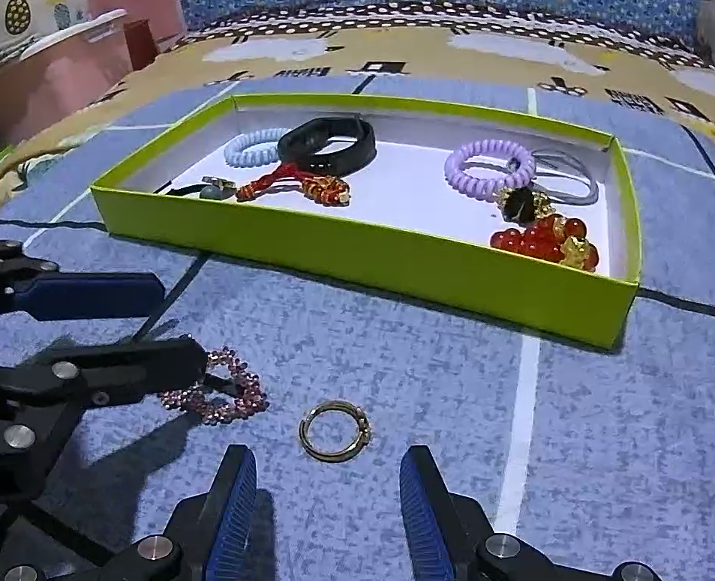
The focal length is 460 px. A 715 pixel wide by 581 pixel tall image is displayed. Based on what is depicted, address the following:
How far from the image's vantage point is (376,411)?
14.9cm

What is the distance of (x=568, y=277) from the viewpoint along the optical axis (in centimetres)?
14.9

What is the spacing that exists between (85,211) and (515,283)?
0.928 feet

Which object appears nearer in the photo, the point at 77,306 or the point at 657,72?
the point at 77,306

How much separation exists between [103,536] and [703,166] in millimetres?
431

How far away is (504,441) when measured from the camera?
137mm

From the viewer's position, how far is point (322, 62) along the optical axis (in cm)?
77.0

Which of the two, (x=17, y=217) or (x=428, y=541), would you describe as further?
(x=17, y=217)

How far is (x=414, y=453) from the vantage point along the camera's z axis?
0.368ft

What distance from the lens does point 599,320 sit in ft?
0.505

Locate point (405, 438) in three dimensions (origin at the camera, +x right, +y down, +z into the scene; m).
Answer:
(0.016, 0.047, 0.141)

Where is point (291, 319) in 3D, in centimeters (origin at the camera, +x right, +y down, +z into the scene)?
(-2.6, 1.2, 18.4)

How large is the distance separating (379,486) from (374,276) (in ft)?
0.286

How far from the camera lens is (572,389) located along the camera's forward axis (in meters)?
0.149

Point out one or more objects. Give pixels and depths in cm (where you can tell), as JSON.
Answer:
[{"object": "clip", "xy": [222, 395], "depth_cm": 15.5}, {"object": "tray", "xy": [366, 253], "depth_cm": 18.1}, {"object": "yellow cover", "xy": [478, 42], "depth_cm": 88.5}, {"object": "gold ring", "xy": [334, 432]}]

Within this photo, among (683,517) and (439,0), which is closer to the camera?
(683,517)

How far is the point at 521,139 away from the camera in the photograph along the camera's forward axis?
26.7 centimetres

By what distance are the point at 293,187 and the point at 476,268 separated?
137 mm
